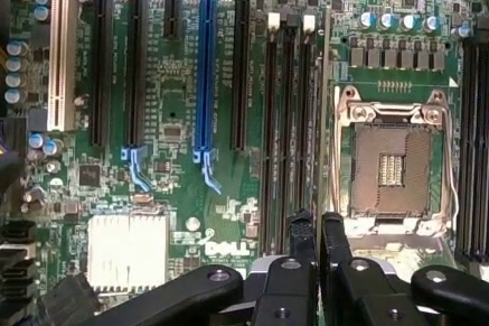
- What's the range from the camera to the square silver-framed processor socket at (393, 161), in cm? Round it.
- Around 27 cm
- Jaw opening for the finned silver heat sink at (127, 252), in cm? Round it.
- Around 4 cm
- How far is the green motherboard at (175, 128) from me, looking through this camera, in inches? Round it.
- Around 10 in
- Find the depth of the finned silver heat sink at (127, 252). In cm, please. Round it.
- Around 25 cm
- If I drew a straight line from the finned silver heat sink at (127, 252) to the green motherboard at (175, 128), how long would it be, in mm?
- Around 77 mm
